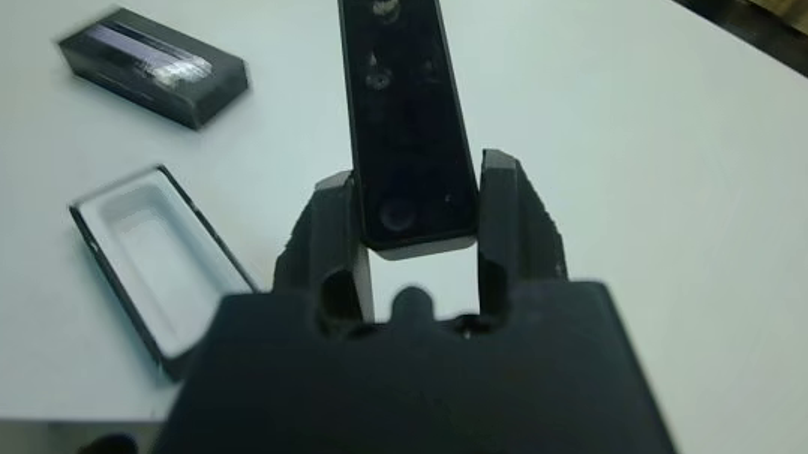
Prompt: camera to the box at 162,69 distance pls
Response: around 290 mm

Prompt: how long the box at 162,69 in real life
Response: around 113 mm

